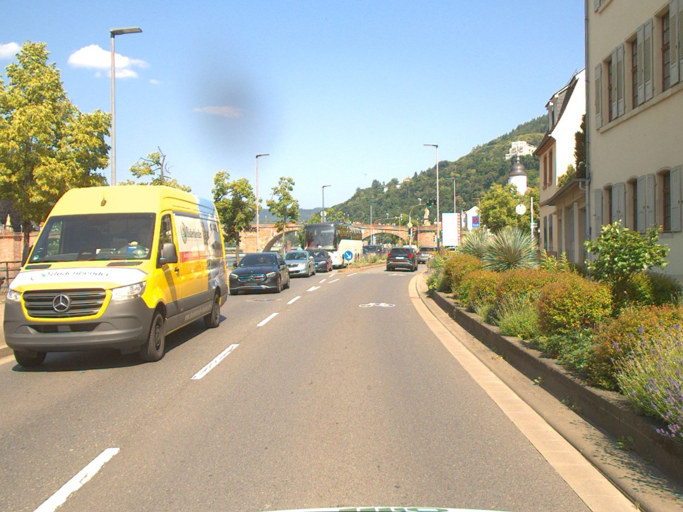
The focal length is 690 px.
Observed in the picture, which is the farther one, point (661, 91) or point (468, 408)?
point (661, 91)

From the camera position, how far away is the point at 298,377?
27.5 ft

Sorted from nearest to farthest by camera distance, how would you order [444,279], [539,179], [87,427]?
[87,427]
[444,279]
[539,179]

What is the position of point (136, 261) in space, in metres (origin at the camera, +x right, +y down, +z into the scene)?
(-2.97, 0.07, 10.06)

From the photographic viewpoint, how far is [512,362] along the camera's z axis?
8.87 m

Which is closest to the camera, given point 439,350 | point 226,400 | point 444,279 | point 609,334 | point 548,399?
point 609,334

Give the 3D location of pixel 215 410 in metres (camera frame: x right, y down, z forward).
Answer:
(-1.25, 1.45, 6.86)

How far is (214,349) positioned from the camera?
11.1 meters

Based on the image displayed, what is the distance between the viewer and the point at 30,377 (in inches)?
360

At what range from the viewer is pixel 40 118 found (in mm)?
20876

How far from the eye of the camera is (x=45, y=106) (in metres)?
21.1

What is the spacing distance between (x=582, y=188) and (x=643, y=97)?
7.27m

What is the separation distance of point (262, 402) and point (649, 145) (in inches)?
574

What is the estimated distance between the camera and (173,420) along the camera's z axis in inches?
254

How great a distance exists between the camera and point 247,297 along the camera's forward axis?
24.3 meters

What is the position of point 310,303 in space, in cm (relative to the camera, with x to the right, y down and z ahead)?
(-91, 134, 2048)

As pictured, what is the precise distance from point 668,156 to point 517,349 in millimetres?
10339

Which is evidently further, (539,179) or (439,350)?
(539,179)

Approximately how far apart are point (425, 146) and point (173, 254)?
31.1 m

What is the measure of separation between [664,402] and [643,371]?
14.0 inches

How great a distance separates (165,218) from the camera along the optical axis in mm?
10908

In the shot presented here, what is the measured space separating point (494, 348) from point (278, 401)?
413 centimetres

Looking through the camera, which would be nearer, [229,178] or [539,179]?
[539,179]
